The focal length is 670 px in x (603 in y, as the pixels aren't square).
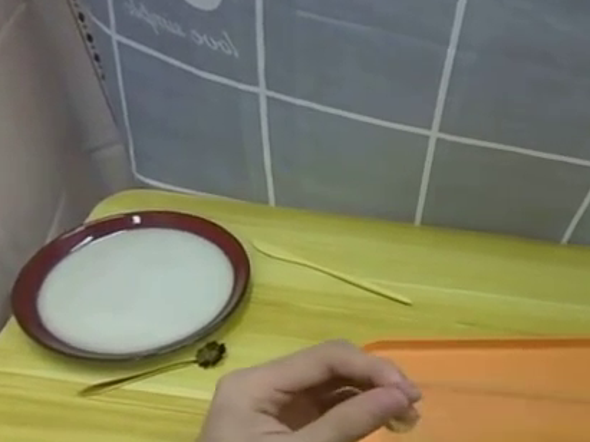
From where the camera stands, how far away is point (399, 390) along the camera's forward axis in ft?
0.892

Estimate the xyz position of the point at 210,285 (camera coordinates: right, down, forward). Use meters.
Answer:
(-0.075, 0.067, 0.632)

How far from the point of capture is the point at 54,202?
0.826 m

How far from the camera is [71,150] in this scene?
86.6 cm

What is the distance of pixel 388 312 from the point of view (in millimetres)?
602

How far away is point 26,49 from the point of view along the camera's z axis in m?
0.771

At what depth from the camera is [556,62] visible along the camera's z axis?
508 mm

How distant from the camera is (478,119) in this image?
571 millimetres

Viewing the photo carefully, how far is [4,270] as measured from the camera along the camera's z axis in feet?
2.284

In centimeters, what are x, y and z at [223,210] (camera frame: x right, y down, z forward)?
(-7.3, -1.0, 75.0)

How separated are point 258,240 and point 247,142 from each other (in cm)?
10.6

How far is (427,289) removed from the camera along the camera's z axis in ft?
2.033

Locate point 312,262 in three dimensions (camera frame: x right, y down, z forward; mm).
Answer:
(18, 45, 668)
